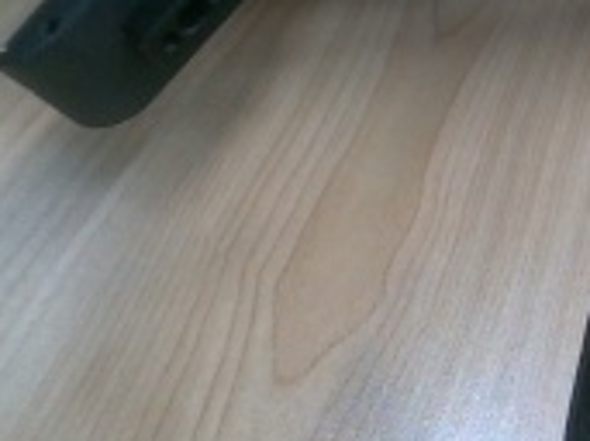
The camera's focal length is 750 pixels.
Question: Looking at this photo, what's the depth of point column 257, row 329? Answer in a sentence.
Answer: The estimated depth of point column 257, row 329 from the camera is 6.2 inches.

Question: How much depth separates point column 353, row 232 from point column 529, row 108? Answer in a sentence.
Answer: From the camera, point column 529, row 108 is more distant than point column 353, row 232 by 1.7 inches.

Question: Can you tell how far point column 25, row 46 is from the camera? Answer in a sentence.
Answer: The distance between the lens and point column 25, row 46 is 4.4 inches.

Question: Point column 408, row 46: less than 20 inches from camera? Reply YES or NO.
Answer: YES.

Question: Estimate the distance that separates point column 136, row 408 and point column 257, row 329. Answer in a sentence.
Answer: A string stretched from point column 136, row 408 to point column 257, row 329 would measure 1.2 inches.

